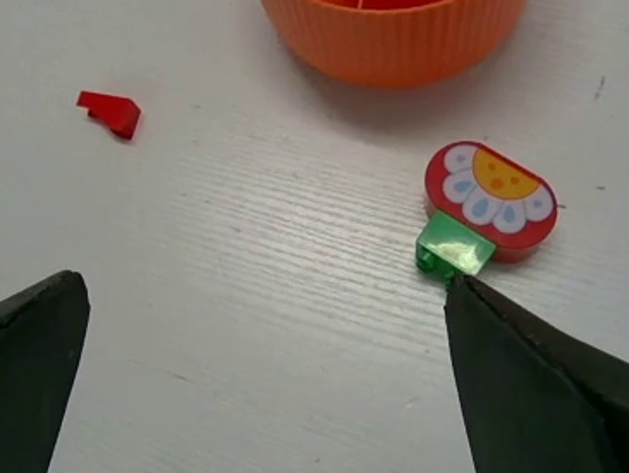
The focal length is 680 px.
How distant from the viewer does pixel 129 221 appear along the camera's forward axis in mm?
367

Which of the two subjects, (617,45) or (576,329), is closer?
(576,329)

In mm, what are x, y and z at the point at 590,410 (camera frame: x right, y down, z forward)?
(33, 21, 83)

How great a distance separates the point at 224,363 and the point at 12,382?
233 millimetres

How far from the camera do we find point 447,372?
12.83 inches

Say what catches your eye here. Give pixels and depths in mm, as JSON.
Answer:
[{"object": "green brick", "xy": [456, 245], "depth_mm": 309}]

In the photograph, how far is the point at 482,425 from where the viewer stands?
0.127 meters

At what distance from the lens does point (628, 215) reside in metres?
0.334

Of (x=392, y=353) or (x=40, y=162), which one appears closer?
(x=392, y=353)

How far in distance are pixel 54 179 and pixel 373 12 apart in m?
0.212

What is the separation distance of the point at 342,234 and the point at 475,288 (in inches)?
8.36

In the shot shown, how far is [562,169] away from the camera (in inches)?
13.54

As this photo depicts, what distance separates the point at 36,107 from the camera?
39.4cm

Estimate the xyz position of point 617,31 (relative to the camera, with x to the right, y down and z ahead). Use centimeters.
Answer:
(16.2, -10.9, 35.9)

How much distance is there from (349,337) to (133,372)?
0.370 feet

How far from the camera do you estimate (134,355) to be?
0.348 meters

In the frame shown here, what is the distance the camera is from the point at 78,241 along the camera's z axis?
0.368 meters

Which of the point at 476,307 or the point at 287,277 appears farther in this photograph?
the point at 287,277
